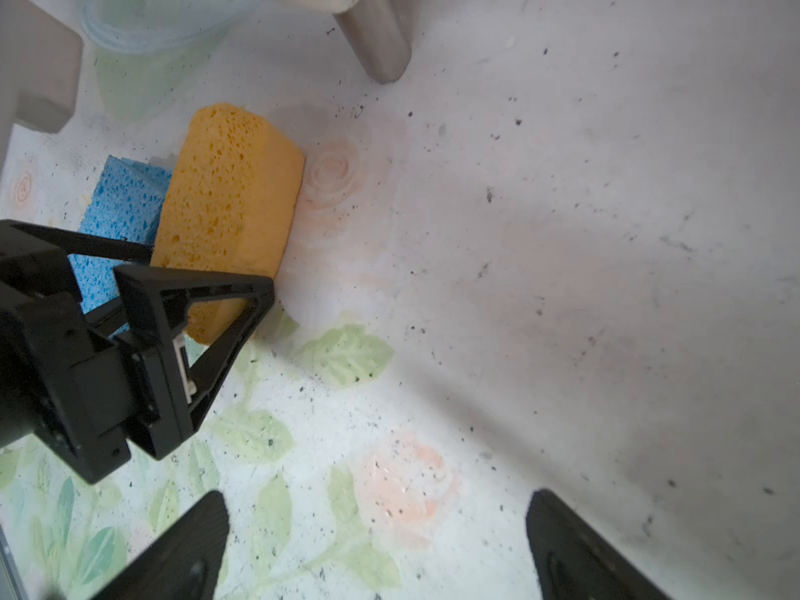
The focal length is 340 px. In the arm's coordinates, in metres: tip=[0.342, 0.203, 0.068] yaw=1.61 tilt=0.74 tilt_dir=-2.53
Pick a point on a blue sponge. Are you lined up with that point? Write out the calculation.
Blue sponge: at (125, 207)
Where the gripper would land, going straight down: (433, 460)
Offset right in the picture: about -0.185 m
Offset up in the picture: about 0.130 m
Picture right, in the arm's axes = (cos(yaw), sin(yaw)) = (cos(1.61), sin(1.61)) = (-0.039, 0.999)
Picture up, in the arm's axes = (-sin(yaw), cos(yaw)) = (-0.999, -0.039)
Move = offset right * picture right + offset up * picture up = -0.185 * (-0.039, 0.999) + 0.130 * (-0.999, -0.039) = (-0.123, -0.190) m
Target = tip + move = (0.342, 0.203) + (-0.123, -0.190) = (0.219, 0.013) m
Distance to move = sqrt((-0.123)^2 + (-0.190)^2) = 0.226 m
Lined up (within 0.02 m)? 0.226 >= 0.02, so no
